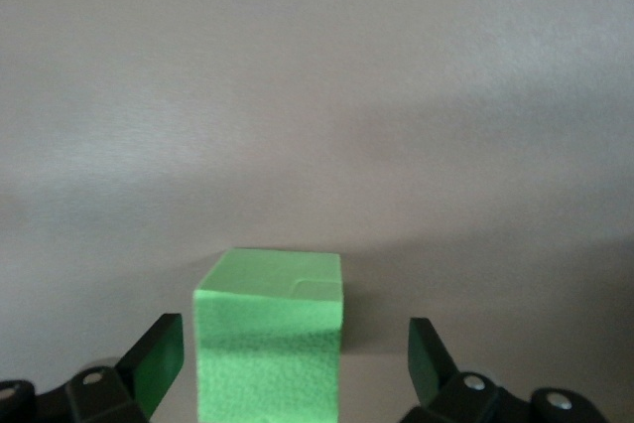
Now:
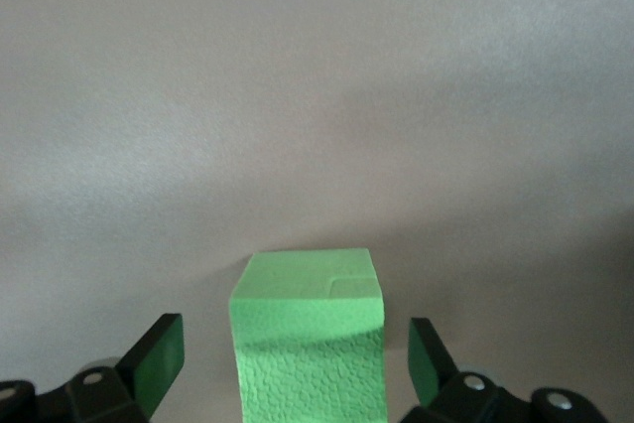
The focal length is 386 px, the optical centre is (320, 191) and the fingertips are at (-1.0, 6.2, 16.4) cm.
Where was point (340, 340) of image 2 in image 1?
[298, 339]
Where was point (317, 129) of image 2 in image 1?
[302, 138]
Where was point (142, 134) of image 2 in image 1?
[131, 126]
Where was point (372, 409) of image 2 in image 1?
[323, 409]
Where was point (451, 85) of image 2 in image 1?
[434, 108]
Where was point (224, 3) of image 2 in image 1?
[223, 8]
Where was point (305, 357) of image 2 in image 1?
[263, 352]
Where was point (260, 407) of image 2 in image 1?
[216, 398]
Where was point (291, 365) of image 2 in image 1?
[249, 360]
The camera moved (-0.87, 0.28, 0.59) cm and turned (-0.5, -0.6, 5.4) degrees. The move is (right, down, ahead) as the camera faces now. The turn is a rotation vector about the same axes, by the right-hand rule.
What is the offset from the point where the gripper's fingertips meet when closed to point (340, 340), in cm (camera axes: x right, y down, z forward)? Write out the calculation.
Match in image 1: (298, 339)
Lens distortion: small
With the camera's turn undone = (298, 339) rotated by (0.5, 0.6, -5.4) degrees = (316, 336)
Shift in x = 316 - 340 = -24 px
Pixels from centre = 316 - 320 = -4 px
Depth = (focal length * move right - pixels from centre * move ahead) / shift = (386 * (-0.87) - (-4) * 0.59) / (-24) = (-335.82 - (-2.36)) / (-24) = -333.46 / (-24) = 13.9 cm
Right of the camera = (x - centre x) * depth / focal length = (340 - 320) * 13.9 / 386 = 0.7 cm
Down from the camera = (y - centre y) * depth / focal length = (340 - 191) * 13.9 / 386 = 5.4 cm
From the fingertips = (right, down, depth) - fingertips = (0.7, 5.4, 13.9) - (-1.0, 6.2, 16.4) = (1.7, -0.8, -2.5) cm
Between the fingers? maybe
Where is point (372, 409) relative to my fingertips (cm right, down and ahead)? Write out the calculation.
Match in image 1: (323, 409)
Lens distortion: small
With the camera's turn undone = (323, 409) rotated by (0.5, 0.6, -5.4) degrees = (347, 403)
Shift in x = 347 - 372 = -25 px
Pixels from centre = 347 - 320 = 27 px
Depth = (focal length * move right - pixels from centre * move ahead) / shift = (386 * (-0.87) - 27 * 0.59) / (-25) = (-335.82 - 15.93) / (-25) = -351.75 / (-25) = 14.1 cm
Right of the camera = (x - centre x) * depth / focal length = (372 - 320) * 14.1 / 386 = 1.9 cm
Down from the camera = (y - centre y) * depth / focal length = (409 - 191) * 14.1 / 386 = 8.0 cm
From the fingertips = (right, down, depth) - fingertips = (1.9, 8.0, 14.1) - (-1.0, 6.2, 16.4) = (2.9, 1.8, -2.3) cm
Between the fingers? maybe
